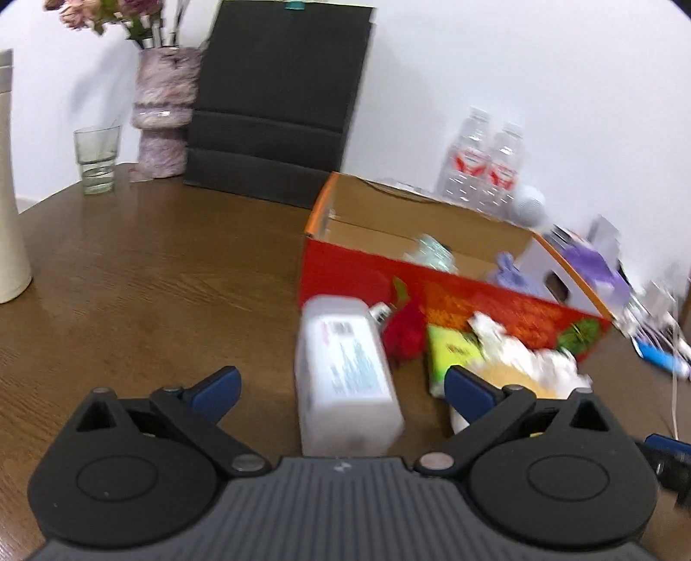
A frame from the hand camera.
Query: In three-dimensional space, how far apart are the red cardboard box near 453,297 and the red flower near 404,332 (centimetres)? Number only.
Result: 7.1
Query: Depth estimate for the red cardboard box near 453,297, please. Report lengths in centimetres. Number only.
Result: 24.8
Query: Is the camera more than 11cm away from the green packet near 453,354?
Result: yep
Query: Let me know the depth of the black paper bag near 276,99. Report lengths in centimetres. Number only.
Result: 39.9
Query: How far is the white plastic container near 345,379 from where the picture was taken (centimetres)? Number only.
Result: 14.0
